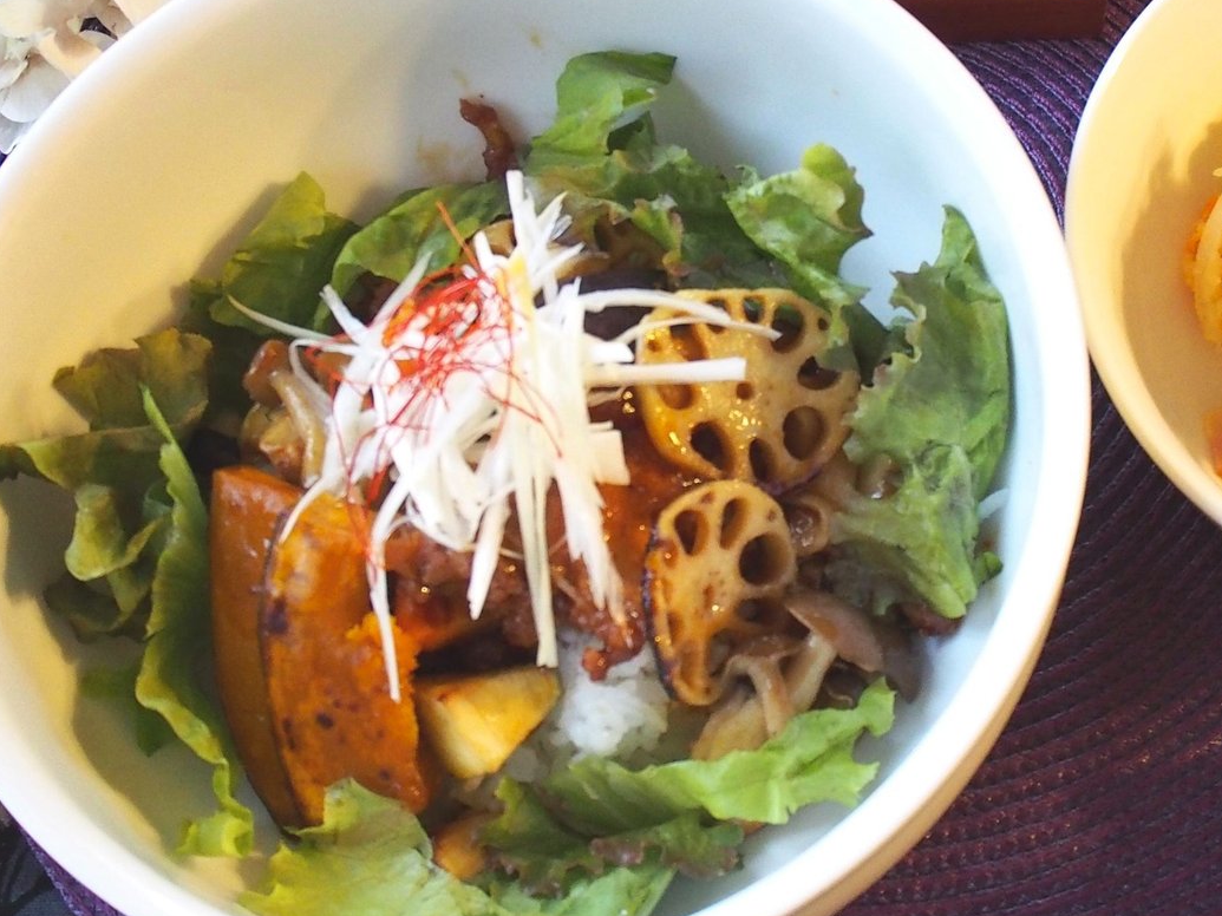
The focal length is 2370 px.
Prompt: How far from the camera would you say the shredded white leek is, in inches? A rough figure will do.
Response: 14 inches.

